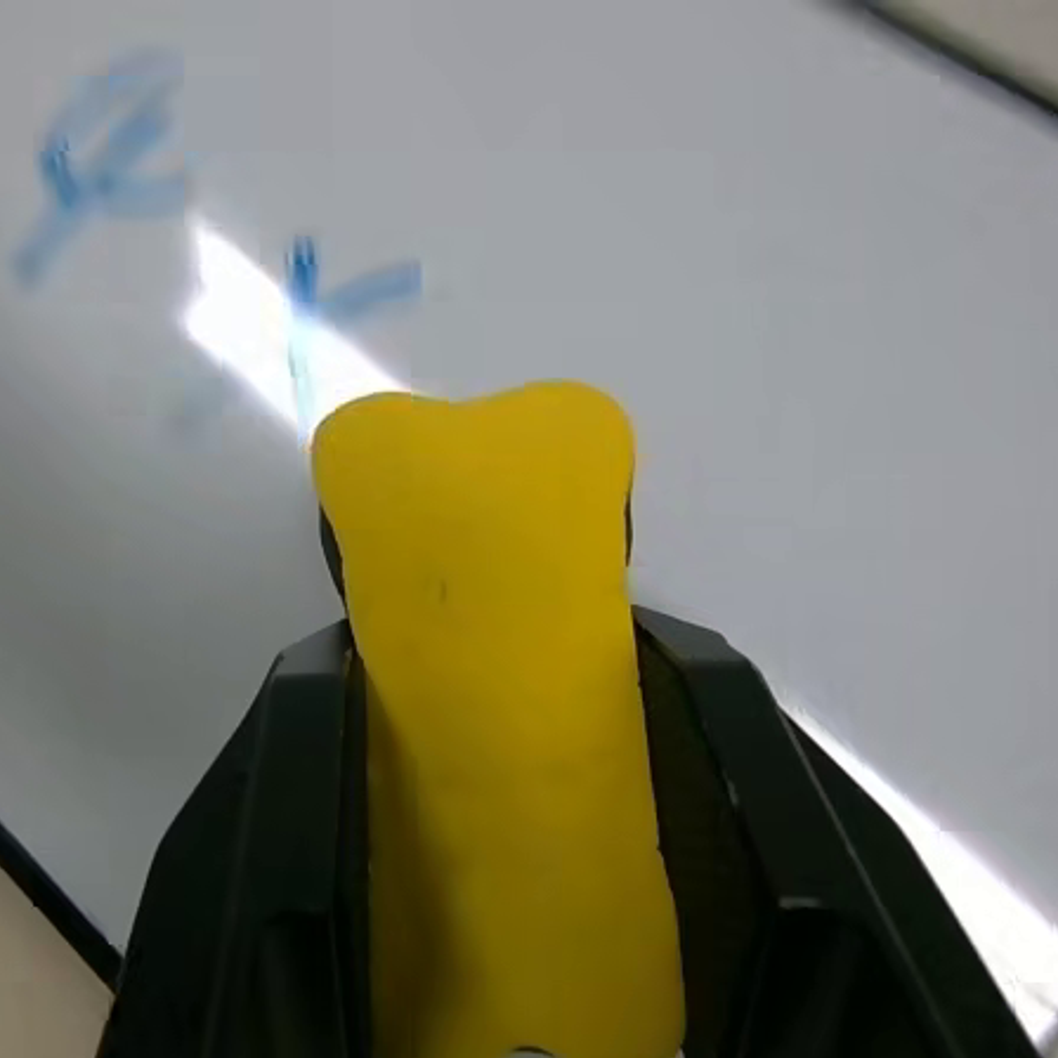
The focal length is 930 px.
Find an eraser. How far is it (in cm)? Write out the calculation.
Pixel: (492, 712)
Edge pixels: (468, 399), (528, 1050)
Span in the image = √((528 − 468)² + (1050 − 399)²) = 654 px
Actual span ≈ 6.2 cm
Depth = focal length × actual span ÷ span in the image = 930 × 6.2 ÷ 654 = 8.8 cm
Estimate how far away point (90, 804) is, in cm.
15.2
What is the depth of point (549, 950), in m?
0.079
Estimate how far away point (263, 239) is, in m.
0.169
